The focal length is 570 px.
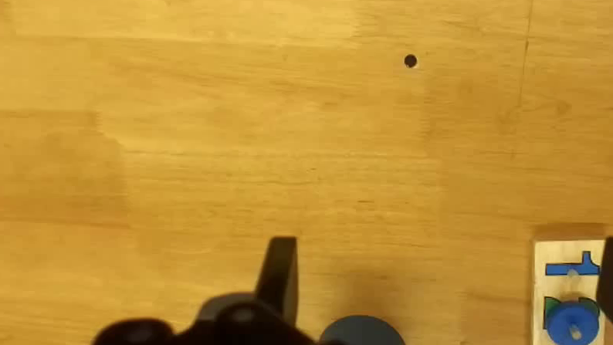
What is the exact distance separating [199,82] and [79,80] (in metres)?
0.099

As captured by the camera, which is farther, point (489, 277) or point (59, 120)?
point (59, 120)

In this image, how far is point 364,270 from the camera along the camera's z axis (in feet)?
1.496

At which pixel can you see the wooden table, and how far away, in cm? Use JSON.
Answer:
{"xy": [203, 147], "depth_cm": 46.1}

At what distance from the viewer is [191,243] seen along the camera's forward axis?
482 mm

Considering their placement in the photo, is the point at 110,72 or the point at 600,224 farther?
the point at 110,72

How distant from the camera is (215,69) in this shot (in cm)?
44.4

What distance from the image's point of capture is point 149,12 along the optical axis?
0.445 meters

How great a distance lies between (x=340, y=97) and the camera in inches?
16.89

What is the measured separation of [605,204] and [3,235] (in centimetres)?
50.1

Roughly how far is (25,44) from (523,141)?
394 mm

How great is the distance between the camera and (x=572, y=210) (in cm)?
41.1

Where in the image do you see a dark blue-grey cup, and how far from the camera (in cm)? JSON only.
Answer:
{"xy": [372, 339], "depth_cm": 43.9}

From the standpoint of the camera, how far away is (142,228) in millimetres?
488

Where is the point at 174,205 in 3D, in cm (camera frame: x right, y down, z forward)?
(-10.9, 2.8, 47.7)

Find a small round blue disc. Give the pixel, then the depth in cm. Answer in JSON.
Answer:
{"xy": [560, 324], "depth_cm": 42.1}

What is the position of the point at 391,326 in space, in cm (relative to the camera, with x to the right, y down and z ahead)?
(7.1, 12.8, 46.2)

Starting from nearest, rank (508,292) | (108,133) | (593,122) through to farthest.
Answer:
(593,122)
(508,292)
(108,133)

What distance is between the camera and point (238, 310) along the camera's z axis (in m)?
0.113

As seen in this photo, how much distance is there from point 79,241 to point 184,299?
103 mm
